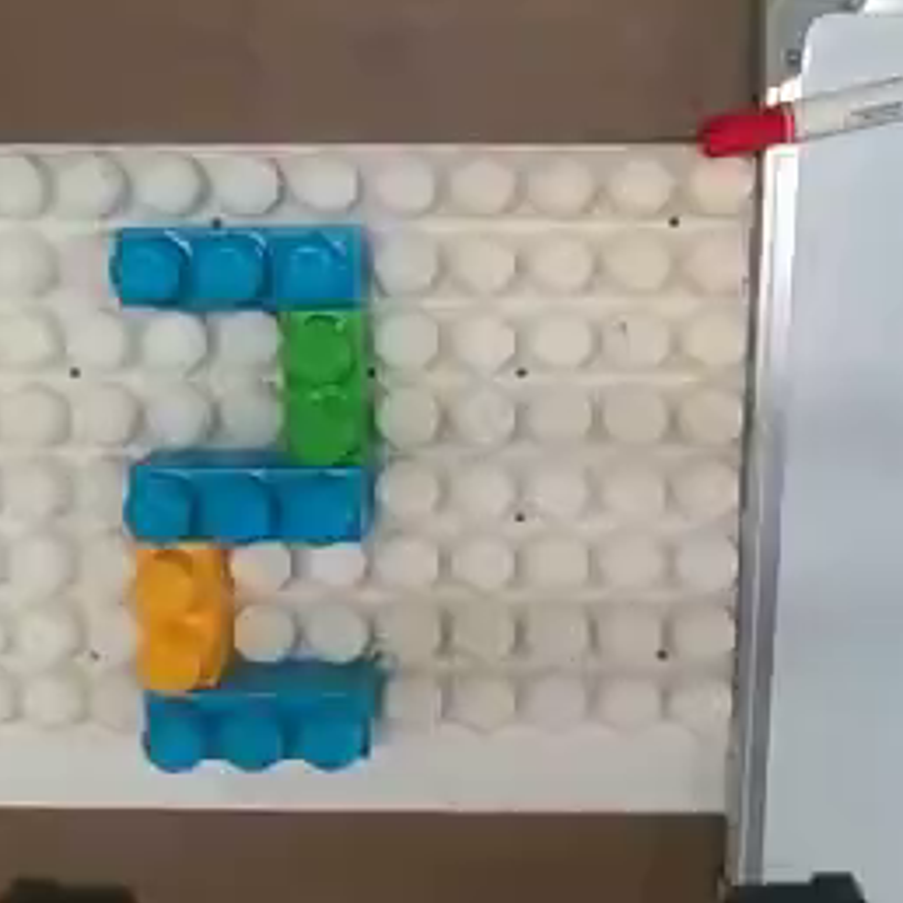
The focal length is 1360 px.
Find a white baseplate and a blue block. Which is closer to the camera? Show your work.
White baseplate: at (533, 589), depth ≈ 58.2 cm
Blue block: at (208, 271), depth ≈ 50.8 cm
Comparison: 50.8 < 58.2
Closer: blue block
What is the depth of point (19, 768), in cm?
62.1
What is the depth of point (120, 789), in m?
0.623
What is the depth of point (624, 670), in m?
0.589
